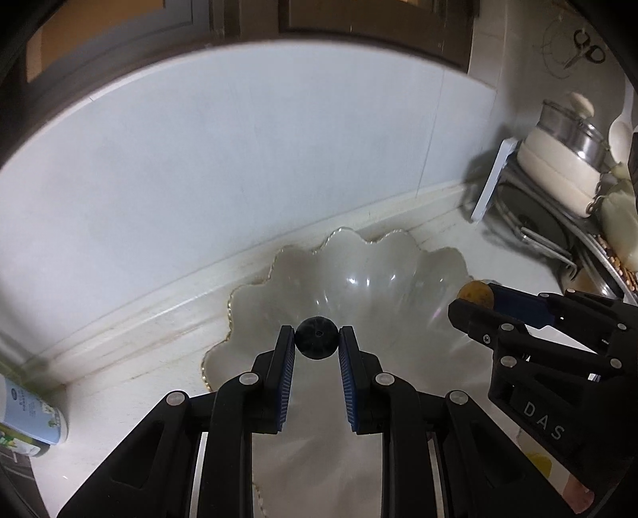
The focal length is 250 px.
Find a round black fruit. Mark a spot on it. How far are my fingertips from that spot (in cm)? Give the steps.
Where the fingertips would meet: pixel (315, 334), depth: about 13.1 cm
Round black fruit: pixel (316, 338), depth: about 11.7 cm
Forward = object depth - fingertip depth = 11.7 - 13.1 = -1.4 cm
Right of the fingertips: about 0.1 cm
Down from the fingertips: about -0.1 cm
Straight-line distance = sqrt(forward^2 + right^2 + down^2) = sqrt((-1.4)^2 + 0.1^2 + (-0.1)^2) = 1.4 cm
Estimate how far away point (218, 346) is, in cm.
16.8
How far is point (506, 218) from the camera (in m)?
0.310
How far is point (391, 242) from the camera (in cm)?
24.9
